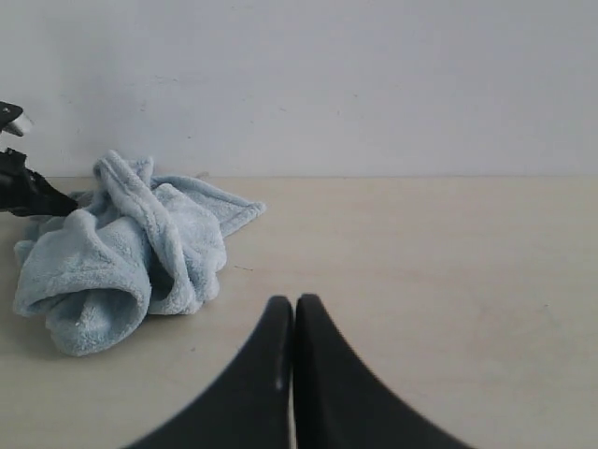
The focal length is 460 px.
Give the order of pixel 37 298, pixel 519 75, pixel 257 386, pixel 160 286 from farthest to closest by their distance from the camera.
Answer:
1. pixel 519 75
2. pixel 160 286
3. pixel 37 298
4. pixel 257 386

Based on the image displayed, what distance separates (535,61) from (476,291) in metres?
0.321

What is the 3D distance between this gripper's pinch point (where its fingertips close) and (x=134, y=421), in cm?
26.8

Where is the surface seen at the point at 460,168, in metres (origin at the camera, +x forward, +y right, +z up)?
(0.668, 0.235, 0.055)

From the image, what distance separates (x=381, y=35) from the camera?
580 mm

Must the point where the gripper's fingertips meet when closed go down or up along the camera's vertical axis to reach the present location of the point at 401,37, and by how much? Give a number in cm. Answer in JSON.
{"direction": "up", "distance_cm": 24.4}

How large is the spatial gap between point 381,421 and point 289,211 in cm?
53.2

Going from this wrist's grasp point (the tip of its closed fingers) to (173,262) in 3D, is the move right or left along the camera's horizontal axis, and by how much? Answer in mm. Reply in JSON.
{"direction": "left", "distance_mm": 108}

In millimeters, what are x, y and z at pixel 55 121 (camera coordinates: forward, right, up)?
(683, -356, 126)

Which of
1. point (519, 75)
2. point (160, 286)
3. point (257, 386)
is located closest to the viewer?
point (257, 386)

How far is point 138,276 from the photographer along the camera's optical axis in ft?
1.221

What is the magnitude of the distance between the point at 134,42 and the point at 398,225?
418 mm

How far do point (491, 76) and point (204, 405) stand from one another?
0.620 metres

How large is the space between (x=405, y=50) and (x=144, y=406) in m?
0.491

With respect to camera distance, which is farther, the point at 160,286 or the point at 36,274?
the point at 160,286

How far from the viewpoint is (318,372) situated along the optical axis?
8.0cm

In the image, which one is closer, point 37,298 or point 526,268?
point 37,298

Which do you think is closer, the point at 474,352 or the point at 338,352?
the point at 338,352

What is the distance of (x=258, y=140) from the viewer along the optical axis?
67.2 centimetres

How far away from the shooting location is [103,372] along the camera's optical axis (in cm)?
37.1

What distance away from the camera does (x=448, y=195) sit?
62.7 centimetres

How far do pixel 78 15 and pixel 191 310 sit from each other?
0.425 meters

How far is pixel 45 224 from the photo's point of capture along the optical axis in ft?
1.740

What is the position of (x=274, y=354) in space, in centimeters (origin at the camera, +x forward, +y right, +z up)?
(8.6, -0.4, -2.8)

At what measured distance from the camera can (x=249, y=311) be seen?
0.427 m

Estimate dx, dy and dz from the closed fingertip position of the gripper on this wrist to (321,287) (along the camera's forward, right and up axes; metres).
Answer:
(0.336, 0.025, -0.048)

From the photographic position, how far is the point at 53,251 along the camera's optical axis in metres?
0.378
